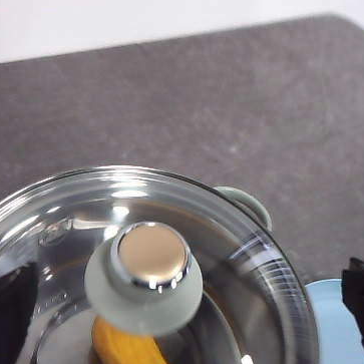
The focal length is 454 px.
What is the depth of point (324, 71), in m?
0.843
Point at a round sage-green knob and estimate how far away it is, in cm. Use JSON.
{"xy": [145, 277], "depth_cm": 24.7}
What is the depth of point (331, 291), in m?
0.486
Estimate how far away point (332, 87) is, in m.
0.808
